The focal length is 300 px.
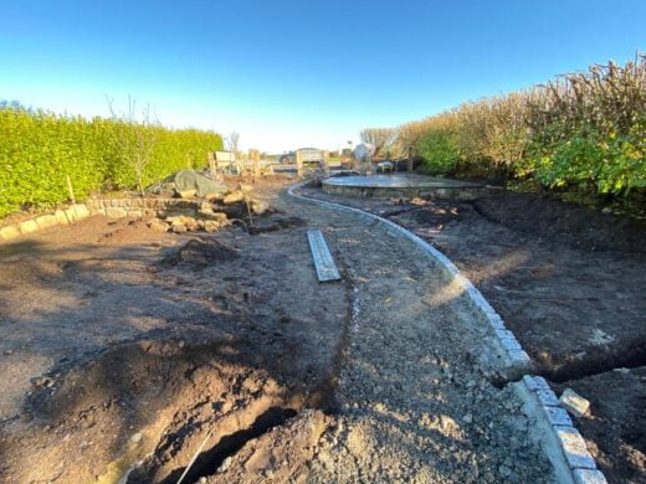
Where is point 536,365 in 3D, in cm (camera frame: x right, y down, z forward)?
(172, 100, 231)

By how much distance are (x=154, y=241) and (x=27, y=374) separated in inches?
150

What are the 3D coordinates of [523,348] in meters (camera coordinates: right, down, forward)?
(1.74, 0.92, 2.49)

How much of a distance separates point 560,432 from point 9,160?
961 centimetres

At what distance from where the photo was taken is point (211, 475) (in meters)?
1.62

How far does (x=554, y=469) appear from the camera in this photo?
1.61m

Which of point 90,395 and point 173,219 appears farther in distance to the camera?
point 173,219

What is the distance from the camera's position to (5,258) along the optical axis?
193 inches

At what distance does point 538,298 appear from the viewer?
3.26 metres

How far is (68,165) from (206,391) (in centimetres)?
842

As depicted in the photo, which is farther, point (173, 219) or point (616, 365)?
point (173, 219)

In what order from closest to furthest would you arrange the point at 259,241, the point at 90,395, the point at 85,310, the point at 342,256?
the point at 90,395, the point at 85,310, the point at 342,256, the point at 259,241

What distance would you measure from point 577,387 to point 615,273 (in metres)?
2.54

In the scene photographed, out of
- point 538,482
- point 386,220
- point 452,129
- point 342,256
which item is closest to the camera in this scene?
point 538,482

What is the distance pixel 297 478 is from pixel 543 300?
3.09 m

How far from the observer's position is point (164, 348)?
237cm

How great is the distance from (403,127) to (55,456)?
2367 cm

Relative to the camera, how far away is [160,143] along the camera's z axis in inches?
474

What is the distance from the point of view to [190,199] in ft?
31.6

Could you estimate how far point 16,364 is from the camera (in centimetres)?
252

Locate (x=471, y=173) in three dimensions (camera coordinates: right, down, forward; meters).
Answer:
(5.78, -2.65, 11.51)

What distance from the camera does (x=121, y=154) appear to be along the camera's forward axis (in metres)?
9.45

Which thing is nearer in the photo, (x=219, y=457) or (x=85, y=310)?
(x=219, y=457)
